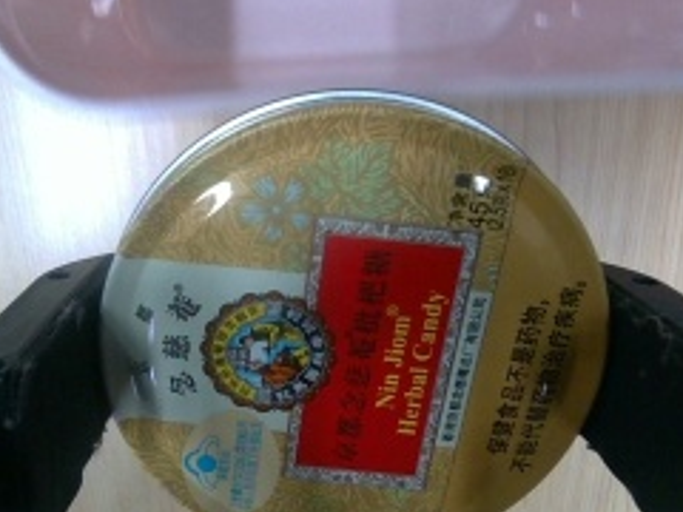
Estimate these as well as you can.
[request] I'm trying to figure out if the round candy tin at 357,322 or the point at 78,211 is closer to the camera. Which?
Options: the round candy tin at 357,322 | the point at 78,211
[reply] the round candy tin at 357,322
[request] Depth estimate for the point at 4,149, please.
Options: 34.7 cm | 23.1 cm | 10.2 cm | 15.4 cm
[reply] 23.1 cm
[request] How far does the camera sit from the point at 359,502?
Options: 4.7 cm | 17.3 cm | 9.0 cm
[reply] 9.0 cm
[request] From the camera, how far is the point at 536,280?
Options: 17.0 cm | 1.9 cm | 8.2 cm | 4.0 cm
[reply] 8.2 cm
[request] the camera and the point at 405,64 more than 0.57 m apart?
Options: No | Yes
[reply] No
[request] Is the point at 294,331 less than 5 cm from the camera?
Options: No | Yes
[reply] No
